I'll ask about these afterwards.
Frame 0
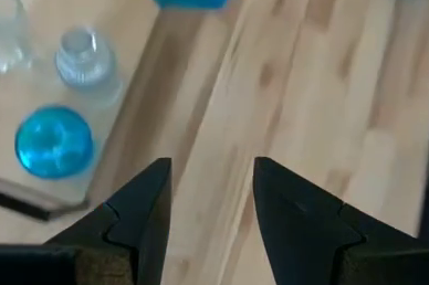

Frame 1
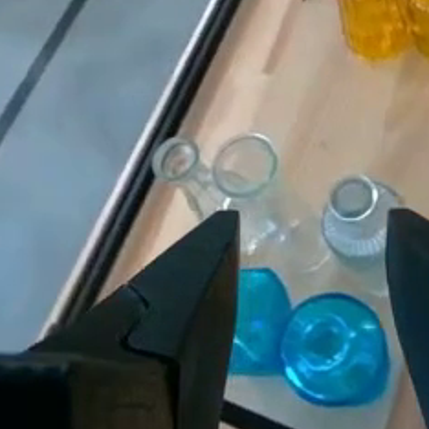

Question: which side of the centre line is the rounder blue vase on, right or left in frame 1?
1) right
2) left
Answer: 1) right

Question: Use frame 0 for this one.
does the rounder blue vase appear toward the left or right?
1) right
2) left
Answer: 2) left

